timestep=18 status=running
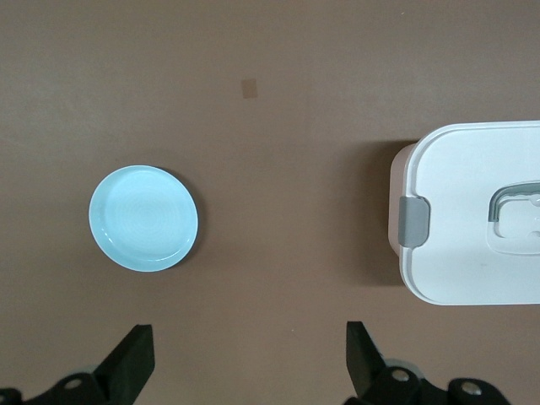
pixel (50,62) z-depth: 20.6 inches
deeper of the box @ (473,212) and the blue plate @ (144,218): the blue plate
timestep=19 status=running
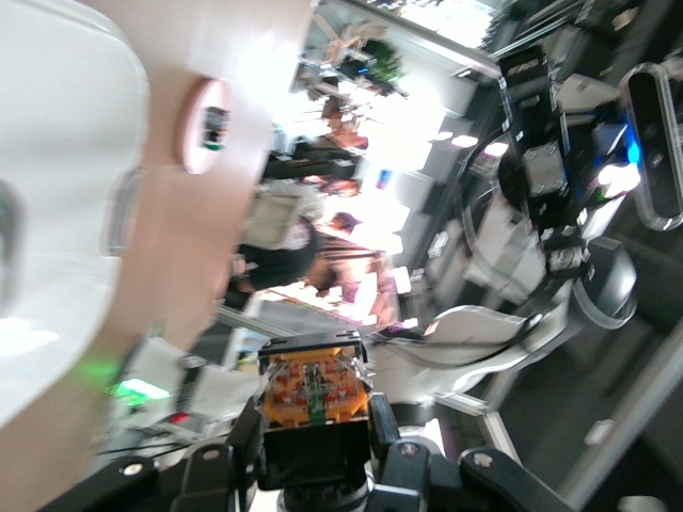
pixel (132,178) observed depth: 11.2 inches
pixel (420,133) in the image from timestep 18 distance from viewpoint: 21.2 inches
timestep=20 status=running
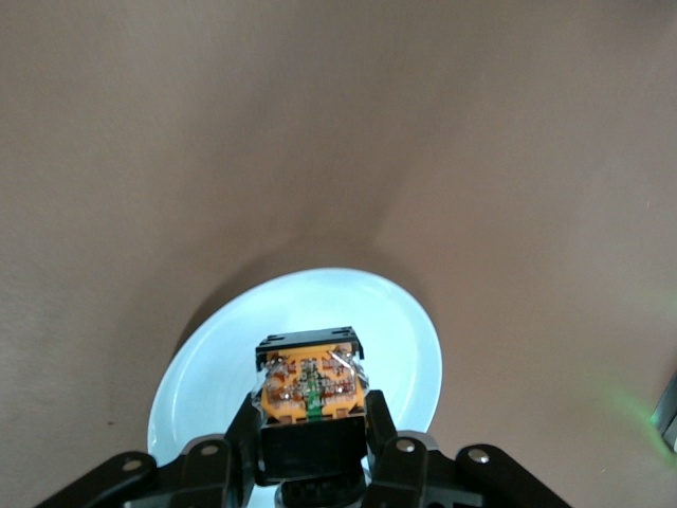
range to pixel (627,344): 15.8 inches
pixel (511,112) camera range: 10.6 inches
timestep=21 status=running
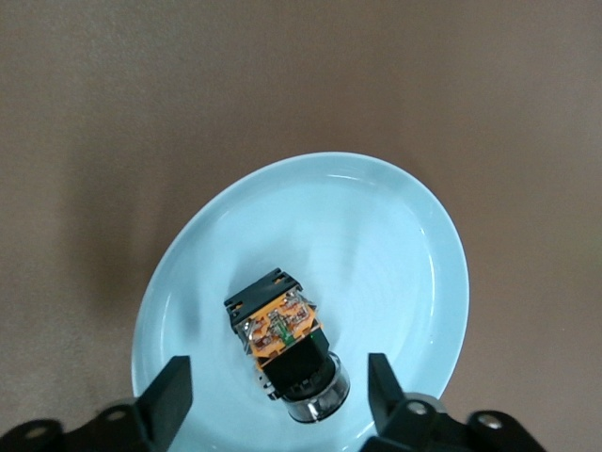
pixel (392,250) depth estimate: 8.1 inches
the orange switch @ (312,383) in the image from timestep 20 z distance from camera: 5.6 inches
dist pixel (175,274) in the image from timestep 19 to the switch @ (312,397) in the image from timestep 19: 36.7 inches
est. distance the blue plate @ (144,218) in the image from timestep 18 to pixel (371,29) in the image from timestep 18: 19.1 inches
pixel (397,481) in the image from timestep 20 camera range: 3.7 inches
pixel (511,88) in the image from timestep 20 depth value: 10.4 inches
